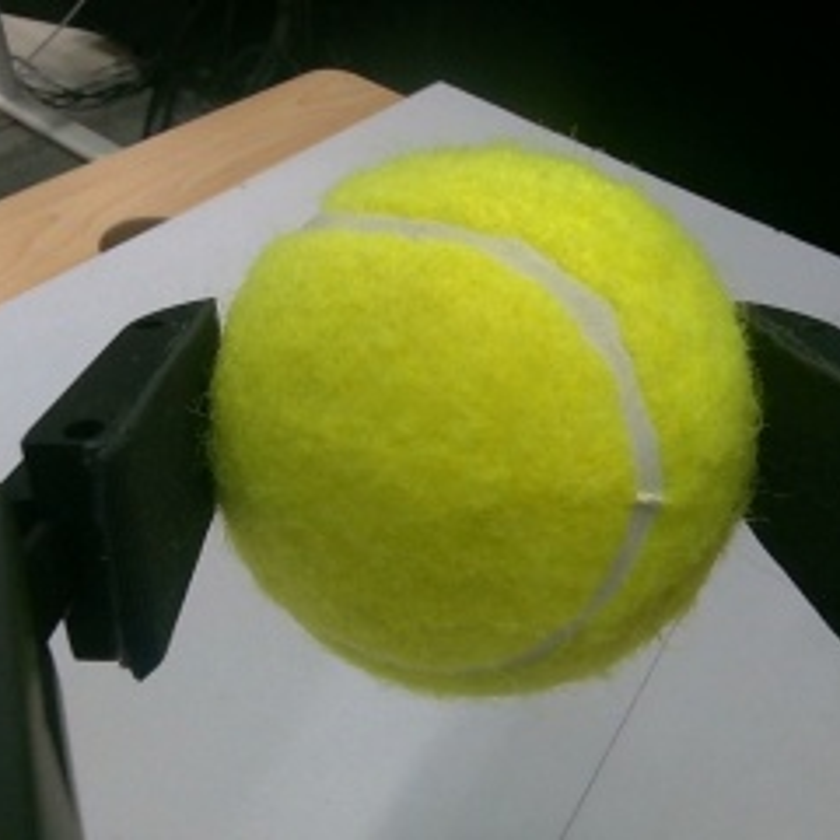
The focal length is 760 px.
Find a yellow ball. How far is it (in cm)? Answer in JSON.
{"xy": [484, 418], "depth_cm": 7.9}
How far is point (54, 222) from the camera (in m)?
0.41
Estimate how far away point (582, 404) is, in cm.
7.9
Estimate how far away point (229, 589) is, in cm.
24.9
